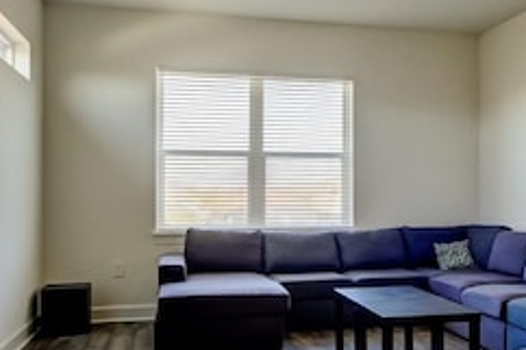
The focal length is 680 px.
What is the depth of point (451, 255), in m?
6.129
